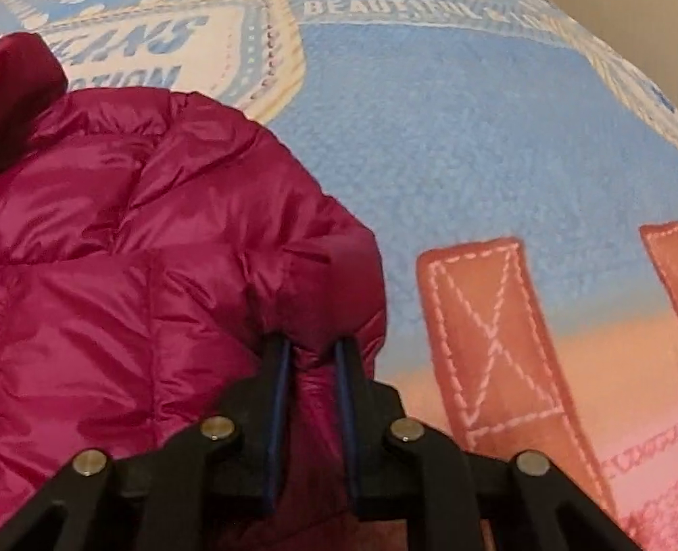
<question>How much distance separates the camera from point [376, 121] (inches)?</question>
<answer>approximately 7.8 in</answer>
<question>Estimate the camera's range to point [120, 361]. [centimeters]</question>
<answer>approximately 9.2 cm</answer>
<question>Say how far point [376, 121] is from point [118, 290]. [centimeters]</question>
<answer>approximately 14.9 cm</answer>
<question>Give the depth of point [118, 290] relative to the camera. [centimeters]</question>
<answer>approximately 10.4 cm</answer>
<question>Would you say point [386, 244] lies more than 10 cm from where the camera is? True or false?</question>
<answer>true</answer>
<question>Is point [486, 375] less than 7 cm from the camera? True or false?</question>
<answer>false</answer>
